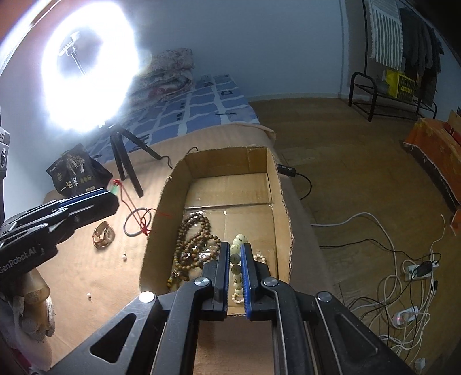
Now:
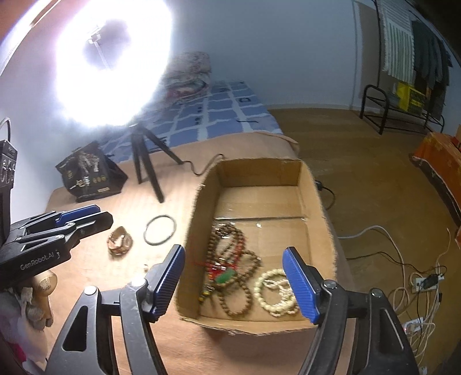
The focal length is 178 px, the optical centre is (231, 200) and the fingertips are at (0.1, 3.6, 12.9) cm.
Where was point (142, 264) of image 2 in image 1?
[122, 254]
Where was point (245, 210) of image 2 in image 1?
[213, 198]
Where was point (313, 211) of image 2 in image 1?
[276, 196]
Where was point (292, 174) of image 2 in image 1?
[260, 162]
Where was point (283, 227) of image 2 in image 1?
[250, 214]
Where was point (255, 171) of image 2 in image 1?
[223, 160]
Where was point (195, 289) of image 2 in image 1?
[163, 275]
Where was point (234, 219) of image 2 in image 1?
[203, 207]
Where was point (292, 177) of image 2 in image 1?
[260, 164]
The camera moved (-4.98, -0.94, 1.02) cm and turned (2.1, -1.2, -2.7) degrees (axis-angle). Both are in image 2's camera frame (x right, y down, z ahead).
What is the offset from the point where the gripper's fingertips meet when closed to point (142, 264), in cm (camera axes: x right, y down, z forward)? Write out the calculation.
In image 1: (122, 254)
Lens distortion: too large to triangulate
Depth ~ 27.1 cm
Right of the camera ~ -15.8 cm
Down from the camera ~ 11.2 cm
Offset = (right, down, depth) - fingertips = (-15.8, 11.2, 27.1) - (0.1, 3.6, 12.9) = (-15.9, 7.6, 14.2) cm
Between the fingers? no
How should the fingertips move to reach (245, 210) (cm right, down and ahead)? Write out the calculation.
In image 1: (213, 198)
Lens distortion: small
With the camera's turn undone = (213, 198) rotated by (-2.1, 1.2, 2.7) degrees = (217, 204)
Parallax in x = 217 - 245 = -28 px
Pixels from centre = 217 - 231 = -14 px
Depth = (focal length * move right - pixels from centre * move ahead) / parallax = (178 * (-4.98) - (-14) * 1.02) / (-28) = (-886.44 - (-14.28)) / (-28) = -872.16 / (-28) = 31.1 cm
Right of the camera = (x - centre x) * depth / focal length = (245 - 231) * 31.1 / 178 = 2.4 cm
Down from the camera = (y - centre y) * depth / focal length = (210 - 200) * 31.1 / 178 = 1.7 cm
Offset = (right, down, depth) - fingertips = (2.4, 1.7, 31.1) - (0.1, 3.6, 12.9) = (2.3, -1.9, 18.2) cm
Between the fingers? no
